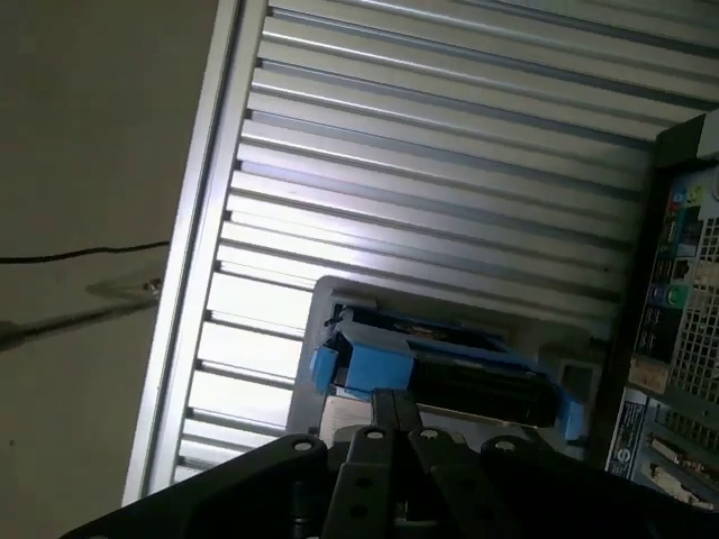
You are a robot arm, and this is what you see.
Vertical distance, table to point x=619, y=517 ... 10.0 inches
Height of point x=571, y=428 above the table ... 6.3 inches
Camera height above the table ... 13.4 inches
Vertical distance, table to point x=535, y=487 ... 9.4 inches
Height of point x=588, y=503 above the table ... 9.8 inches
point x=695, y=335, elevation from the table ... 2.7 inches
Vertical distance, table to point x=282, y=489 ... 9.4 inches
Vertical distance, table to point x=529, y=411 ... 6.0 inches
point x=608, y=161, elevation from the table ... 0.0 inches
